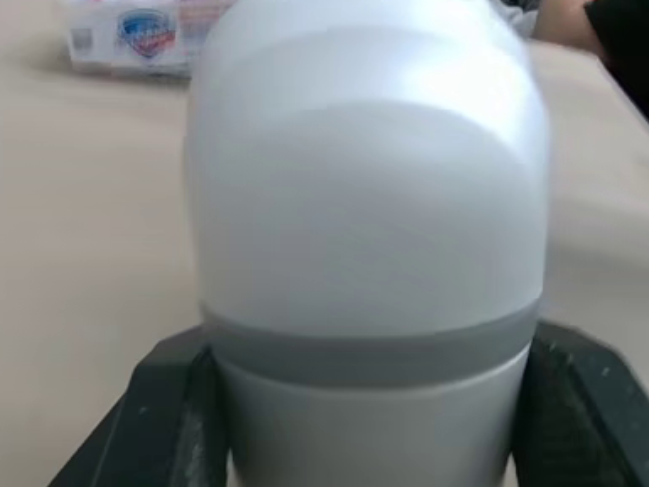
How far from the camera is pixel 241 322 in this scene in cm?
7.0

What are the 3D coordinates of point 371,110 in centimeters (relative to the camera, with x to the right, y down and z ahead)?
(0.5, -1.3, 6.5)

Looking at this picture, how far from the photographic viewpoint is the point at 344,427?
0.070 meters

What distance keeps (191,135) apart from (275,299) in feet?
0.069

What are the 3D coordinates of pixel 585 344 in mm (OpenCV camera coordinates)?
(30, 12, 75)

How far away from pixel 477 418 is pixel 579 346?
14 millimetres

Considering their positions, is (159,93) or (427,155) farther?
(159,93)

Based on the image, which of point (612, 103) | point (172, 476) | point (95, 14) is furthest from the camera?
point (612, 103)

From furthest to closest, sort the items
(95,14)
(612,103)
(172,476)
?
(612,103) → (95,14) → (172,476)

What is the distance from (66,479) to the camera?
0.061m

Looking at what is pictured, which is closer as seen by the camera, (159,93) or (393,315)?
(393,315)

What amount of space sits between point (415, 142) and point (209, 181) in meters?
0.021

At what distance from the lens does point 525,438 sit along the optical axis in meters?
0.080

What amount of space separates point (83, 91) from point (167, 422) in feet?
1.028

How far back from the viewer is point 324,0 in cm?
7.4

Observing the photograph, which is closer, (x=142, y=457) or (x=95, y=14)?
(x=142, y=457)

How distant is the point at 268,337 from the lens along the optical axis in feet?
0.226

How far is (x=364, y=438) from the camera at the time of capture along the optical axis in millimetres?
71

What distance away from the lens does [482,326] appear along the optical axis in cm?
6.9

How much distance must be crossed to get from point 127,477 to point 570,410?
4.5 centimetres

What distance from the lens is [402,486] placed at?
0.074m

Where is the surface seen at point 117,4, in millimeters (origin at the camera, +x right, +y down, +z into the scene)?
(-105, -121, 343)
